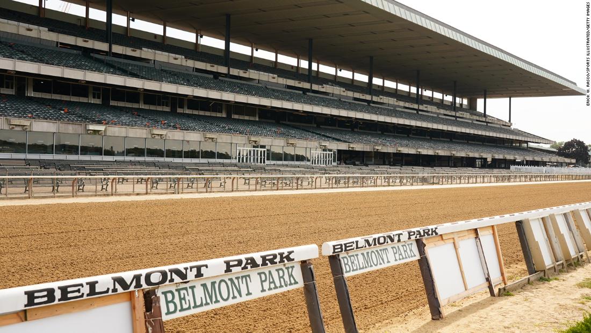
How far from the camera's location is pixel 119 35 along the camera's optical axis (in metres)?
42.7

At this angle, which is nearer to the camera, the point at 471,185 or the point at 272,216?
the point at 272,216

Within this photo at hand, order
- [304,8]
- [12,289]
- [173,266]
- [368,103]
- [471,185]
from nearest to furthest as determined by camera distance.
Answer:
[12,289] < [173,266] < [471,185] < [304,8] < [368,103]

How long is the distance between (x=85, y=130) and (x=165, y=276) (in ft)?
89.1

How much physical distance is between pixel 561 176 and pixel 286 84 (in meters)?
31.2

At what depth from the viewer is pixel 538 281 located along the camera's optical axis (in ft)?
21.6

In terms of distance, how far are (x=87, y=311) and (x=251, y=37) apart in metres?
49.5

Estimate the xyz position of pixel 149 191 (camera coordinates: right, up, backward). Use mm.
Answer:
(-5611, -947, -18047)

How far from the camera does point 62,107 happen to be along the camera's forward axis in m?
30.5

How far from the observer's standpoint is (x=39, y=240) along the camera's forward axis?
839cm

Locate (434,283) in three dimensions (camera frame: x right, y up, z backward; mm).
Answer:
(1476, -1240, -4984)

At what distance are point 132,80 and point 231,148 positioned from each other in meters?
8.51

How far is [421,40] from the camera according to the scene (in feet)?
159

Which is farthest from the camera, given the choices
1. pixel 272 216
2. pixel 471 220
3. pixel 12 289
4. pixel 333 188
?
pixel 333 188

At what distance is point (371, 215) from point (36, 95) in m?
27.8

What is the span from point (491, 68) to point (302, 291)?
62.3 m

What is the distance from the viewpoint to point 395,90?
73188 mm

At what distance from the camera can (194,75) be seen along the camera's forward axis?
42.3 m

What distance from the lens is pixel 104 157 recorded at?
2894 centimetres

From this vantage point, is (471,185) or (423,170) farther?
(423,170)

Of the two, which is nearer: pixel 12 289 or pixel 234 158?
pixel 12 289

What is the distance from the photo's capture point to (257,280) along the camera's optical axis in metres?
3.57

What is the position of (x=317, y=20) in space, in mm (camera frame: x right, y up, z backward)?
(1984, 13276, -42938)
